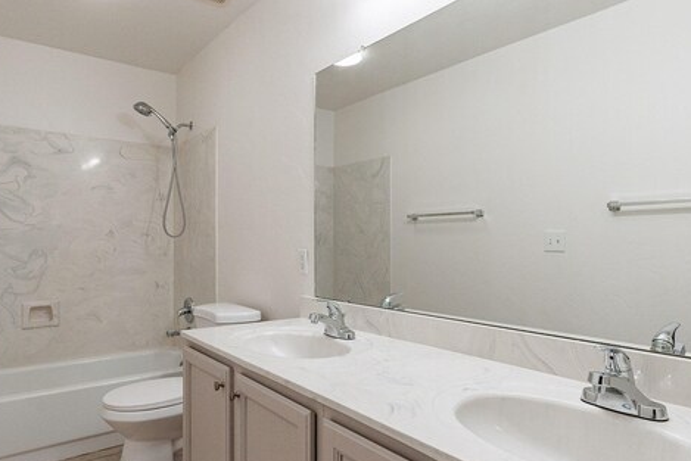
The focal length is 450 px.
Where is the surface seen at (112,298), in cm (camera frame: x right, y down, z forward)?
(-162, 48, 313)

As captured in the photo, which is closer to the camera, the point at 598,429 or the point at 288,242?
the point at 598,429

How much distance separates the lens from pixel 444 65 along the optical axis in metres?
1.44

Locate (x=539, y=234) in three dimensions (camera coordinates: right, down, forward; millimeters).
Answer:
(513, 13, 1161)

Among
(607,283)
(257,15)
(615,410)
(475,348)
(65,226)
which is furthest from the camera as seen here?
(65,226)

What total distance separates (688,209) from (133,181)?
3.26 m

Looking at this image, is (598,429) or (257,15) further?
(257,15)

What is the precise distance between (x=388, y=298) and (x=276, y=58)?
1.34 meters

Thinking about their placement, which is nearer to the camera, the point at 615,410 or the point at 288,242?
the point at 615,410

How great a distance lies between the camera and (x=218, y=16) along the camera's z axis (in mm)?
2563

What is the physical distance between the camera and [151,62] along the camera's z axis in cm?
320

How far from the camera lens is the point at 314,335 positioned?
5.38 feet

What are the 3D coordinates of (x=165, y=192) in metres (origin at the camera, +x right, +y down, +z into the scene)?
(-1.35, -0.28, 3.39)

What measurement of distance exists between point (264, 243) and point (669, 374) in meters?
1.77

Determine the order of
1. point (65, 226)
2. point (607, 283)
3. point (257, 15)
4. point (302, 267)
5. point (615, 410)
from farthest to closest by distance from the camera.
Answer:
point (65, 226) > point (257, 15) > point (302, 267) > point (607, 283) > point (615, 410)

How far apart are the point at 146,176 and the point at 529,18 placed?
2876mm

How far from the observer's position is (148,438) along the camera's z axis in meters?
2.08

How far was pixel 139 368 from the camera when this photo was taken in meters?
3.13

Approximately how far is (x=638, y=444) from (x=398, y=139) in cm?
113

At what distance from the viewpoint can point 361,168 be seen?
1748mm

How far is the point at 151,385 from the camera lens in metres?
2.26

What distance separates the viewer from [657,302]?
3.06 feet

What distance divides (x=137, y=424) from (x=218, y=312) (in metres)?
0.59
